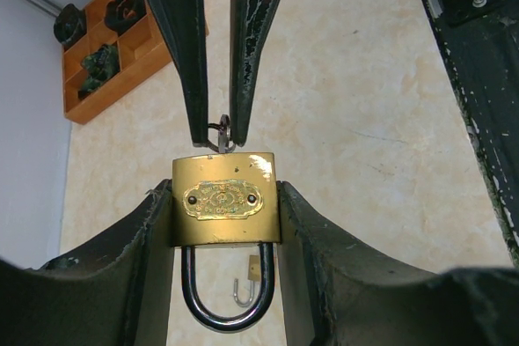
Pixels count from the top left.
The brass padlock at (224, 191) sits 125 mm from the camera.
The brass padlock at (224, 191) is roughly 34 mm across.
